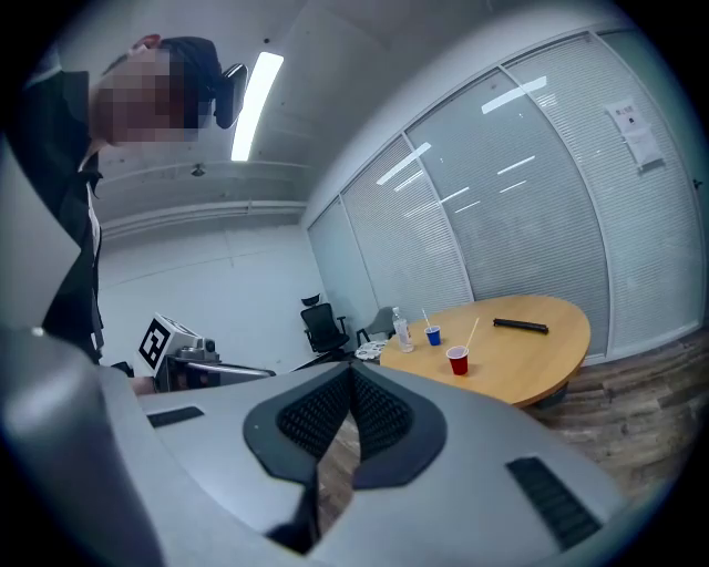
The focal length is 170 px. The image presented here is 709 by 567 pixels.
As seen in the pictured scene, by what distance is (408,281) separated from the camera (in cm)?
168.0

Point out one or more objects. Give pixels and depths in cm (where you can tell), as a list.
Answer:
- red cup (456, 361): 45.6 cm
- round table (532, 352)
- straw (472, 332): 68.1 cm

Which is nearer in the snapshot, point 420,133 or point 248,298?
point 420,133

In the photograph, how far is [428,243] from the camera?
4.678 ft

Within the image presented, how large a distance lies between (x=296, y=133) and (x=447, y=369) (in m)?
2.891

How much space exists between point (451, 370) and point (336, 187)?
2.378m

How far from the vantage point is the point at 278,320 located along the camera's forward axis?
2554mm

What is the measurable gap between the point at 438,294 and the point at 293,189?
307.3 cm

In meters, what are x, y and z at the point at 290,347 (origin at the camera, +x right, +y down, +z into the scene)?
(-1.057, 1.114, 2.558)

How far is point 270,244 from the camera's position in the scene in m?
2.721

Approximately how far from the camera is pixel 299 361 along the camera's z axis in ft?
8.451

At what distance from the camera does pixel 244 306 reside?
2319 millimetres

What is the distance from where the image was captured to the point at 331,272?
8.825ft

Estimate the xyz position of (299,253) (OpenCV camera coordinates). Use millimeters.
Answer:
(-1012, -499, 2966)

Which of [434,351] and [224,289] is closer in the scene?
[434,351]

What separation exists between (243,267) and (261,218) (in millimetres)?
973

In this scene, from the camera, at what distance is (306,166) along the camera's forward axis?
87.34 inches

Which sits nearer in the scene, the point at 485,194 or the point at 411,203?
the point at 485,194
